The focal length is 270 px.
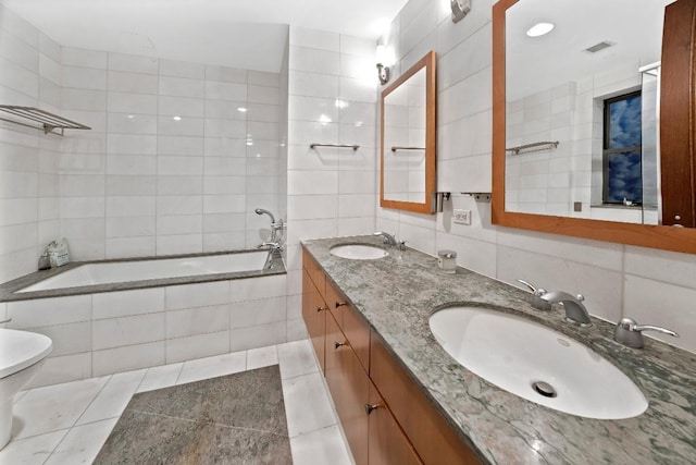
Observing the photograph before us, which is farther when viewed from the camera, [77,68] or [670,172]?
[77,68]

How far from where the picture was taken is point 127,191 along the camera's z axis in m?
2.54

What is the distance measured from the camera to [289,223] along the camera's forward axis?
6.97 feet

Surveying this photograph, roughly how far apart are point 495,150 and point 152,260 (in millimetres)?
2861

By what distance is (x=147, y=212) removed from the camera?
8.55ft

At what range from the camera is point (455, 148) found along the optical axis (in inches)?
55.3

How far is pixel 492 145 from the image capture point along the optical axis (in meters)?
1.16

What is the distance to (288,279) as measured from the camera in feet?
7.21

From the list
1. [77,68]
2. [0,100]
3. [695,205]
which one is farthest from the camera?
[77,68]

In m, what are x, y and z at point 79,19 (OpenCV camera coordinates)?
(-1.92, -1.52, 1.96)

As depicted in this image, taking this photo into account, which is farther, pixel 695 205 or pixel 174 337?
pixel 174 337

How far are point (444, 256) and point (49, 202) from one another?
3.06 metres

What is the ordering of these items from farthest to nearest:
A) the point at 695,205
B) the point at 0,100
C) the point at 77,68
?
the point at 77,68
the point at 0,100
the point at 695,205

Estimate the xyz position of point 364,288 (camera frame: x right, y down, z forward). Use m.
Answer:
(0.07, 0.22, 1.08)

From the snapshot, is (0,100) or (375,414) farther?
(0,100)

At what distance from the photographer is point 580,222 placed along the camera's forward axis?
84 cm

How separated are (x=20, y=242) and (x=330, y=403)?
2.45 metres

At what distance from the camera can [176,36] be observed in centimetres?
220

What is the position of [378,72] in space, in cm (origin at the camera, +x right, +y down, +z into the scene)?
(24, -123, 210)

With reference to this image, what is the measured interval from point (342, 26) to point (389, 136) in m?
0.90

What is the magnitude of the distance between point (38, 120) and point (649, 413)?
3450 millimetres

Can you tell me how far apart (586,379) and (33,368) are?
7.02 ft

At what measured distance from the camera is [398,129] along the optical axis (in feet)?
6.32
